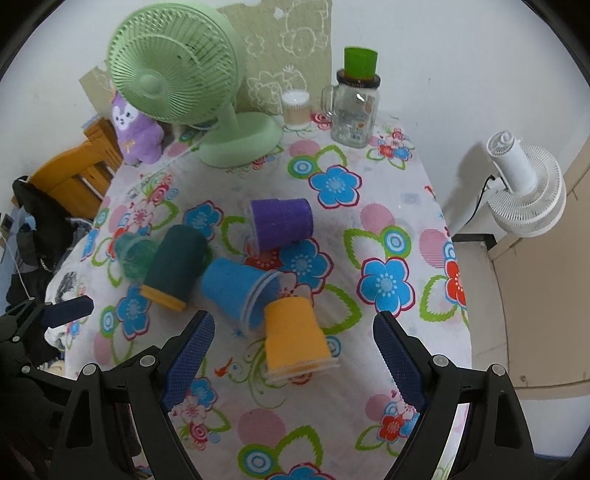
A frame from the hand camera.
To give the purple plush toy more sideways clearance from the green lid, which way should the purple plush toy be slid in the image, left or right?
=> Left
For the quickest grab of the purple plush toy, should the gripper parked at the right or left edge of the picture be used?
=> Left
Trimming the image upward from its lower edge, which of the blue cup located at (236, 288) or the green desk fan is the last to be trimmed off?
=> The green desk fan
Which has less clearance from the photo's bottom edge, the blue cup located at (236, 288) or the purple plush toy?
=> The blue cup
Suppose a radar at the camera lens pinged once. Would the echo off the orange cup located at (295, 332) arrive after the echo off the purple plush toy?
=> No
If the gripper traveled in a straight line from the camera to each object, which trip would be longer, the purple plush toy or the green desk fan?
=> The purple plush toy
